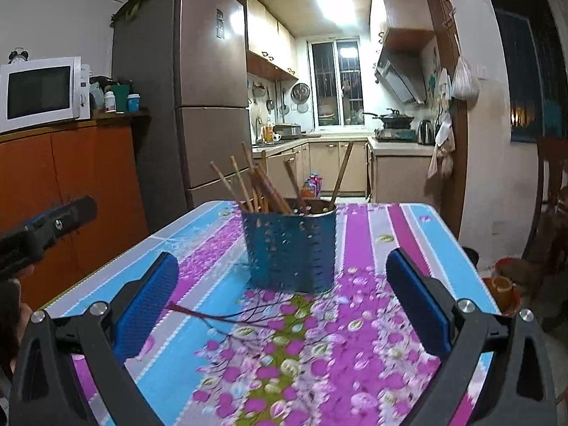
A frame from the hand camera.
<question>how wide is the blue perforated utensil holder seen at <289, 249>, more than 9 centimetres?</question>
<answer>Yes</answer>
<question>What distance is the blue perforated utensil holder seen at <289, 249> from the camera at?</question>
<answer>Approx. 36.2 centimetres</answer>
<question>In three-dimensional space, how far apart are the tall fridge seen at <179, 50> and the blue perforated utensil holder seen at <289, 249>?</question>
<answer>Approx. 95.6 centimetres</answer>
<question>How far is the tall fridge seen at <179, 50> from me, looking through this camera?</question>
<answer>Approx. 89.3 centimetres</answer>
